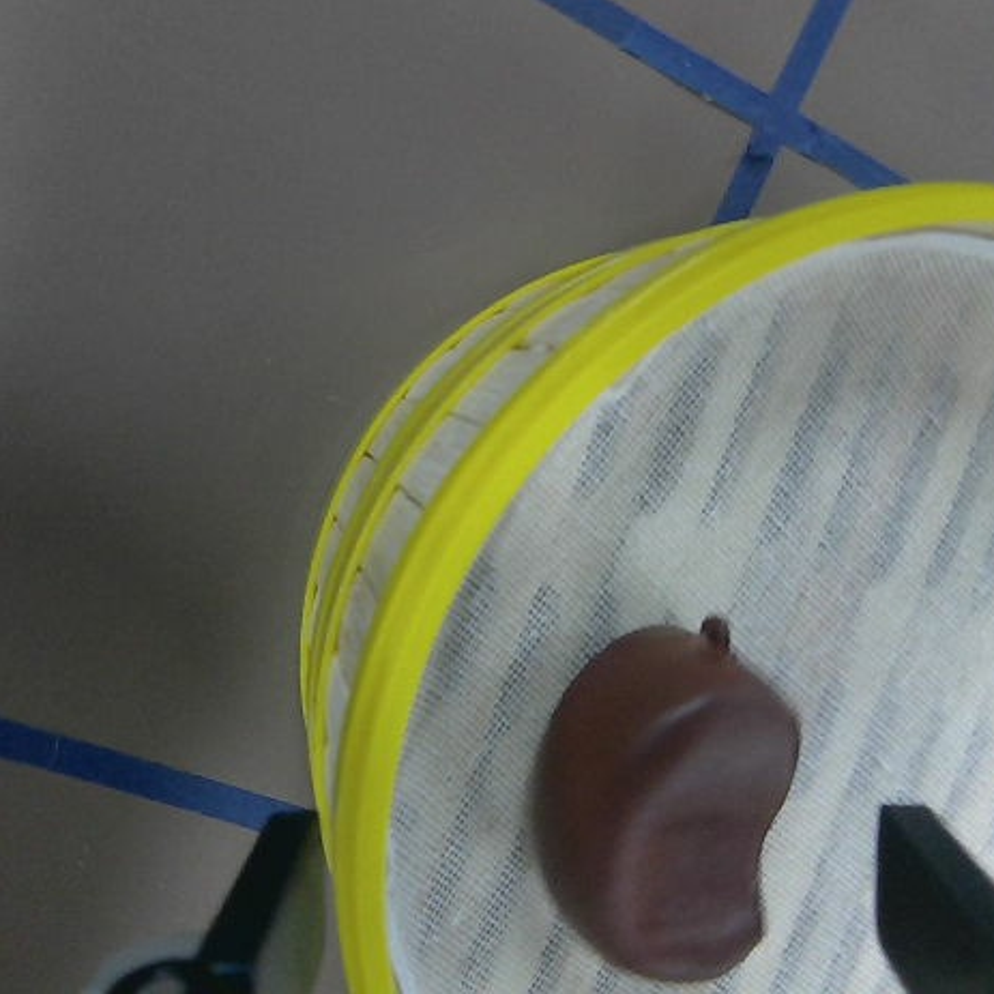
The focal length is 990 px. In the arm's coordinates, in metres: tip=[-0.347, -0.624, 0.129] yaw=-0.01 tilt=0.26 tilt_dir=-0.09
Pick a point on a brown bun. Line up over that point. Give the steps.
Brown bun: at (666, 821)
Spot straight below the gripper: (575, 814)
Error right in the image ≈ 0.014 m
Error up in the image ≈ 0.000 m
Image right, in the arm's axes = (cos(yaw), sin(yaw)) = (cos(-0.01), sin(-0.01)) = (1.000, -0.010)
Image up, in the arm's axes = (-sin(yaw), cos(yaw)) = (0.010, 1.000)
Move = error right · image right + error up · image up = 0.014 · (1.000, -0.010) + 0.000 · (0.010, 1.000) = (0.014, 0.000) m
Target = tip + move = (-0.347, -0.624) + (0.014, 0.000) = (-0.333, -0.624) m
Length of the move = √(0.014² + 0.000²) = 0.014 m
Lined up already (within 0.02 m)? 0.014 < 0.02, so yes
